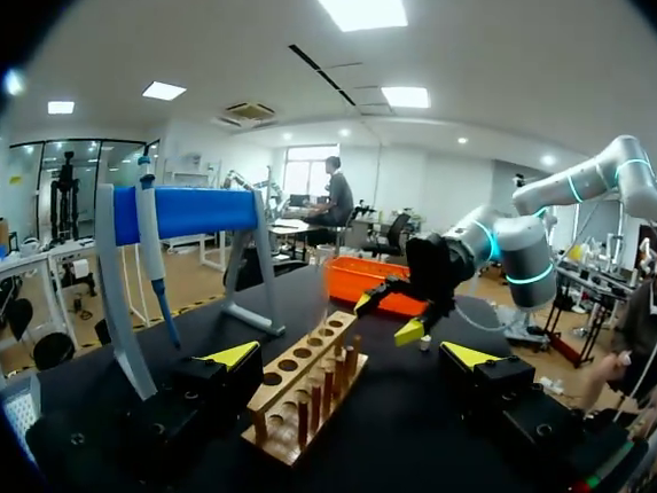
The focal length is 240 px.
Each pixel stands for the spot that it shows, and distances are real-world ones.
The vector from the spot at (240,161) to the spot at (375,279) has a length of 5332mm.
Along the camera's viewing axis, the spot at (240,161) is 5041mm out.
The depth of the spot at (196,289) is 2409mm.
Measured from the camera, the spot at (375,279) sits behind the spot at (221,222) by 242mm.
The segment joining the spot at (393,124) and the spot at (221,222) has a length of 4235mm.
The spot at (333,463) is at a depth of 183mm.
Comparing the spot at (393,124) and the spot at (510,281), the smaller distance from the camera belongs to the spot at (510,281).
